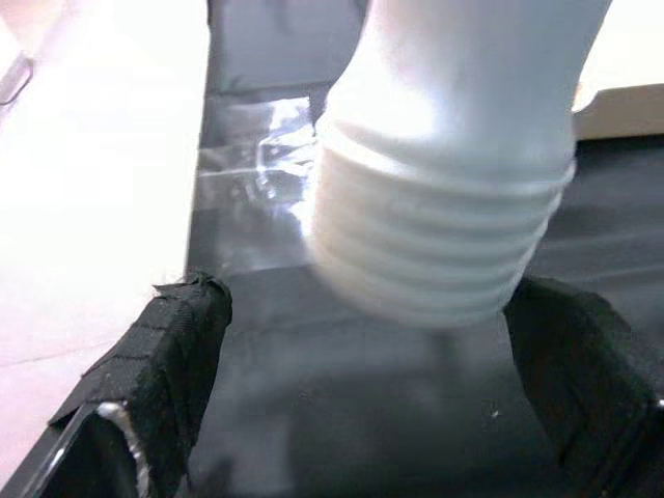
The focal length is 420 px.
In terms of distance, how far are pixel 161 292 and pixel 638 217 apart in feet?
0.725

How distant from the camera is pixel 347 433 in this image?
143 mm

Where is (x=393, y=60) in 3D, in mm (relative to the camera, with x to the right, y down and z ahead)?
(10, -29, 65)

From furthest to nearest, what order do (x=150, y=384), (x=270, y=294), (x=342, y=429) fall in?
(x=270, y=294) > (x=342, y=429) > (x=150, y=384)

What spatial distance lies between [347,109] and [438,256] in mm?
29

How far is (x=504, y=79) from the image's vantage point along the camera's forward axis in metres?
0.061

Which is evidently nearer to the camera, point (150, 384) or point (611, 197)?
point (150, 384)

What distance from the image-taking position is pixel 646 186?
8.37 inches

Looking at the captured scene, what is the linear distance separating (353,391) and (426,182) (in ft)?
0.362

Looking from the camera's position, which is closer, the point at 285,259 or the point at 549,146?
the point at 549,146

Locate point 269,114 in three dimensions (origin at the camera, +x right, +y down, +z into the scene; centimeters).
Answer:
(-4.0, -8.8, 27.8)

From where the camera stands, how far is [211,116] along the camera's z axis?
0.279 meters

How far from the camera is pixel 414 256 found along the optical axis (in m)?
0.069

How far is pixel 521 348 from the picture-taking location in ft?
0.286

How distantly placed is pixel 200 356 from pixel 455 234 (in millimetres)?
51

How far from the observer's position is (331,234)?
0.256 feet

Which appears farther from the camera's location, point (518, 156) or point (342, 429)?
point (342, 429)

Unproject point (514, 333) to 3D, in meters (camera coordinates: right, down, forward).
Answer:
(0.040, 0.019, 0.090)

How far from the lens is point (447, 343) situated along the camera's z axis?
0.167 m

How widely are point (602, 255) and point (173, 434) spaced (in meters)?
0.195

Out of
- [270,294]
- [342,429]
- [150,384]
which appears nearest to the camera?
[150,384]

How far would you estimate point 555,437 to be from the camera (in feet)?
0.247

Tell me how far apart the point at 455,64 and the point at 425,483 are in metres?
0.127
